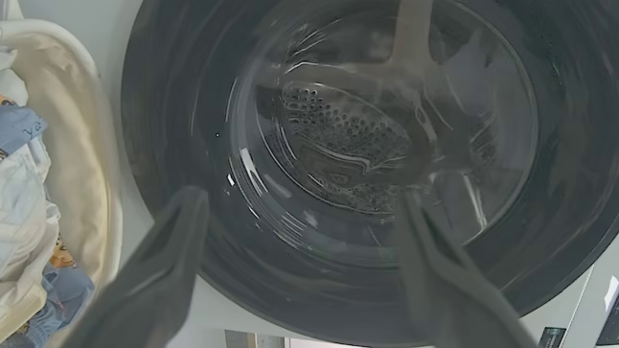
What is the depth value of the door at 603,104?
(a) 19.1 centimeters (b) 164.4 centimeters (c) 80.2 centimeters (d) 39.2 centimeters
=> d
Need the closer of the spot at pixel 11,346 and the spot at pixel 107,266 to the camera.
(a) the spot at pixel 11,346 (b) the spot at pixel 107,266
=> a
Which one's further back, the spot at pixel 543,90 or the spot at pixel 479,188?
(a) the spot at pixel 479,188 (b) the spot at pixel 543,90
=> a
distance from the spot at pixel 107,266 to the door at 603,104?
(a) 28.4 centimeters (b) 87.5 centimeters (c) 49.8 centimeters
=> c
How far away does the spot at pixel 132,34 sit from the point where this was shot?
(a) 42.2 centimeters (b) 89.9 centimeters (c) 191.6 centimeters
=> a
What's the range from the camera to the spot at pixel 345,51?
(a) 28.3 centimeters (b) 45.7 centimeters (c) 73.8 centimeters
=> b
Tell me the distance between the camera and the spot at pixel 240,37.
(a) 69.4 centimeters (b) 42.9 centimeters (c) 16.4 centimeters (d) 26.5 centimeters
=> b
Give an estimate of the distance between the spot at pixel 11,346 and the spot at pixel 479,188.
(a) 46.4 centimeters (b) 22.7 centimeters
=> a
